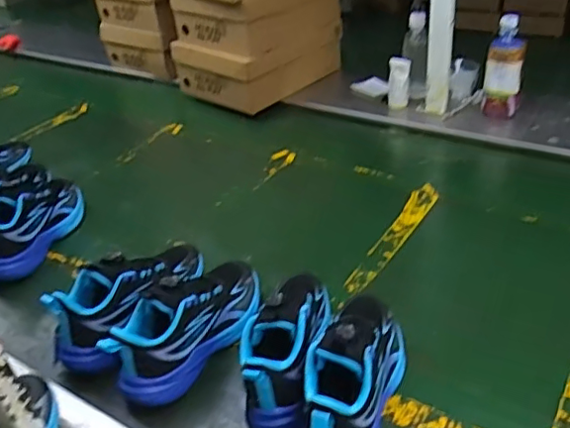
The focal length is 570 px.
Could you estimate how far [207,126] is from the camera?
136.1 centimetres

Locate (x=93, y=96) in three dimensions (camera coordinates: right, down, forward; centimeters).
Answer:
(-50.5, -31.0, 151.8)

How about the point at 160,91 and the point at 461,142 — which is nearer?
the point at 461,142

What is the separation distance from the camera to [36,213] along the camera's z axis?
88.6 cm

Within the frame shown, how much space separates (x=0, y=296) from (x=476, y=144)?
0.887 metres

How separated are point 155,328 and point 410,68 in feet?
2.505

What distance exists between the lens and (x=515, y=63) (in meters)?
1.043

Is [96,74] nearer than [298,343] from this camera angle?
No

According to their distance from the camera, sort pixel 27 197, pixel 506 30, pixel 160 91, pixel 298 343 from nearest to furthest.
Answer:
pixel 298 343, pixel 27 197, pixel 506 30, pixel 160 91

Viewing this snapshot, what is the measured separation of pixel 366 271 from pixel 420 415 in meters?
0.240

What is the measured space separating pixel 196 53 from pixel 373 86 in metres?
0.406

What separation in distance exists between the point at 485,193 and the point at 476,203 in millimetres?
27

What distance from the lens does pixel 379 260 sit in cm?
82.5

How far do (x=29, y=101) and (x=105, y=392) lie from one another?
1.096 m

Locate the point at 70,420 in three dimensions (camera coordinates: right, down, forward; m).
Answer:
(-0.229, 0.221, 0.617)

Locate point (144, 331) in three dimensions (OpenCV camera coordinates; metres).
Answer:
(-0.164, 0.138, 0.673)

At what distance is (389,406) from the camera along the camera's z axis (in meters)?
0.615

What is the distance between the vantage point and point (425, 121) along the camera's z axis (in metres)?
1.160

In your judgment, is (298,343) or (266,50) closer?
(298,343)

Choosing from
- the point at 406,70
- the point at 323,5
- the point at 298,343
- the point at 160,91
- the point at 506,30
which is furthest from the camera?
the point at 160,91

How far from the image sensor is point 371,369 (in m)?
0.547

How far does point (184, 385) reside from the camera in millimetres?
648

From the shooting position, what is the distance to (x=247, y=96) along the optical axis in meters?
1.218
